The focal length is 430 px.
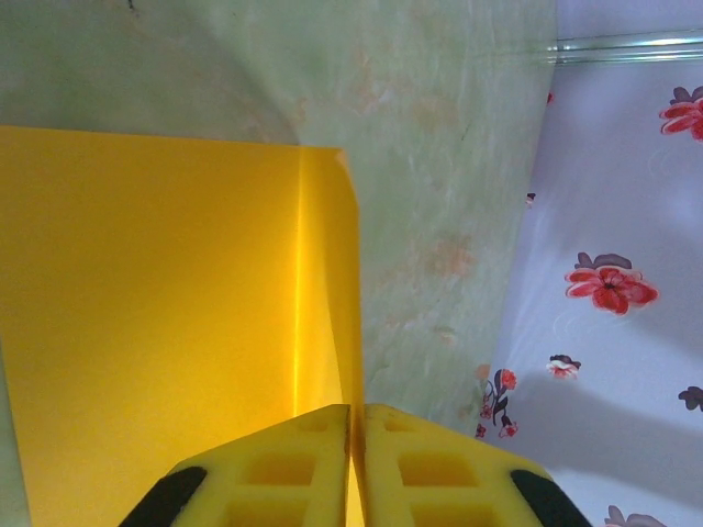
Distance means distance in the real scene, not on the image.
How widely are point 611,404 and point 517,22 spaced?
20.56 inches

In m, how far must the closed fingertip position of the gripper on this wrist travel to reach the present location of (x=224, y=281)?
0.060

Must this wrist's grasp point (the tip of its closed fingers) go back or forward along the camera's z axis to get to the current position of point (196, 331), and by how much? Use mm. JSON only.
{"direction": "forward", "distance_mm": 32}

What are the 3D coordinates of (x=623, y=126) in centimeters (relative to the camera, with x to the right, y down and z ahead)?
(41.7, -20.9, 65.5)

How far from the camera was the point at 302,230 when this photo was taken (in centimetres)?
15.8

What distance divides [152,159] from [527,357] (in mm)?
677

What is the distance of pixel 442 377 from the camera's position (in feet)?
1.309

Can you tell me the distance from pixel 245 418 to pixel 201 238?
0.069 m

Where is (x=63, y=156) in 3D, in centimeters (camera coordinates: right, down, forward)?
(-6.0, -2.2, 8.9)

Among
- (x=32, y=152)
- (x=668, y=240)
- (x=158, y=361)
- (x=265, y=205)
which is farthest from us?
(x=668, y=240)

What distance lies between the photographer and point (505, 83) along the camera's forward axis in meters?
0.415

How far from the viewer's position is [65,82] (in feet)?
0.289

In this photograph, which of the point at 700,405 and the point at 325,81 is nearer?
the point at 325,81

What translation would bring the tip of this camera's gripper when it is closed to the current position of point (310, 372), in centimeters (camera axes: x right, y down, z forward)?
(-1.7, 1.2, 7.1)

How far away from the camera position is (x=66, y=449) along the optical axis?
10.0 centimetres

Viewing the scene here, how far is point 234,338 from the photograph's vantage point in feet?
0.463

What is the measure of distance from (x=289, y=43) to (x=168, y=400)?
0.391 feet

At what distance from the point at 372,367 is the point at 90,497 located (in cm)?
16.5

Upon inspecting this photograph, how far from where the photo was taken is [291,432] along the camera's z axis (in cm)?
7.6

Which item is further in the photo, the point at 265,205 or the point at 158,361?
the point at 265,205

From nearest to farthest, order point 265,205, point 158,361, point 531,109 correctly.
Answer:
point 158,361
point 265,205
point 531,109

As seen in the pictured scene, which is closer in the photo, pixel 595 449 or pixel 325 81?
pixel 325 81

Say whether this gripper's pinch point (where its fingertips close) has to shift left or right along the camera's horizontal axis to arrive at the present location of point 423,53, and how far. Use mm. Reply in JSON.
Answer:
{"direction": "right", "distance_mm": 39}

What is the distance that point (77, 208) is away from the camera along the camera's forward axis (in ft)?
0.304

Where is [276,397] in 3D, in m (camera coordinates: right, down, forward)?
(-0.029, 0.052, 0.166)

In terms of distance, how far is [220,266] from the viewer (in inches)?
5.14

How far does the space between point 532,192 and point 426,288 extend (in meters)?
0.480
